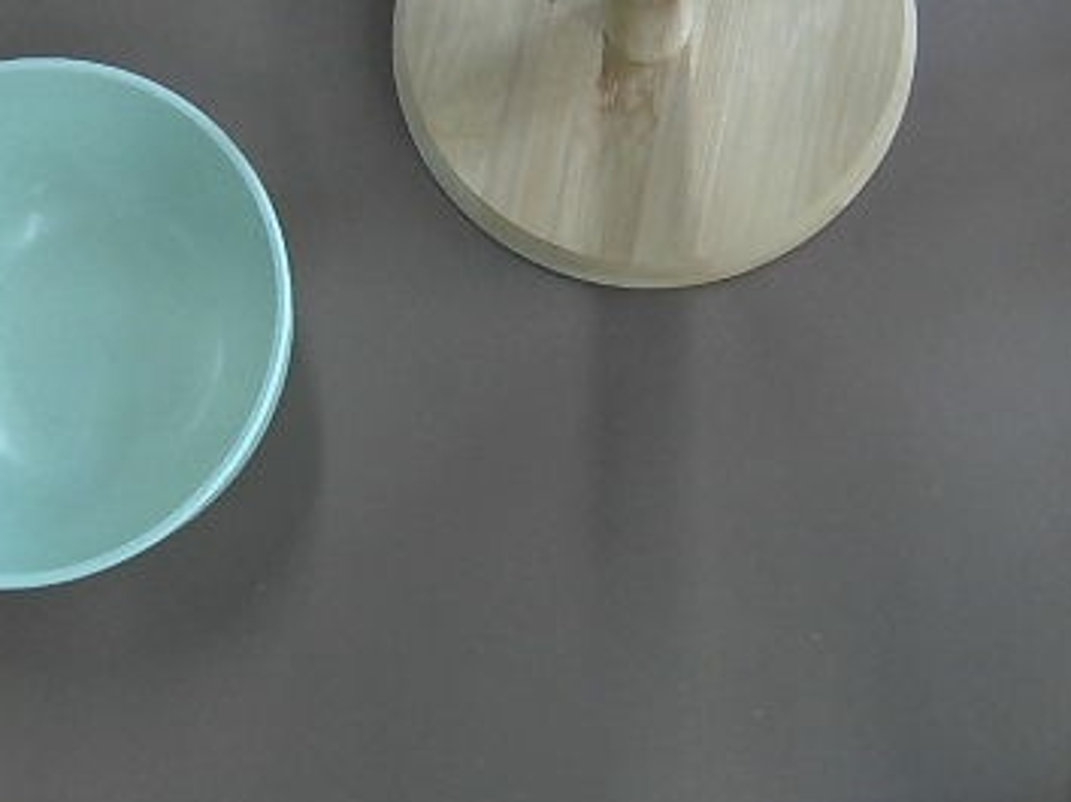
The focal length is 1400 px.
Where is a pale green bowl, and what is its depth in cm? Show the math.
Pixel: (28, 310)
Edge pixels: (27, 62), (27, 585)
Apparent size = 585 − 62 = 523 px
Actual size ≈ 13.3 cm
Distance from the camera = focal length × actual size ÷ apparent size = 1400 × 13.3 ÷ 523 = 35.6 cm
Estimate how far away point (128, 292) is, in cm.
39.2
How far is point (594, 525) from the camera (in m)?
0.386
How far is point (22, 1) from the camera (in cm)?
42.4
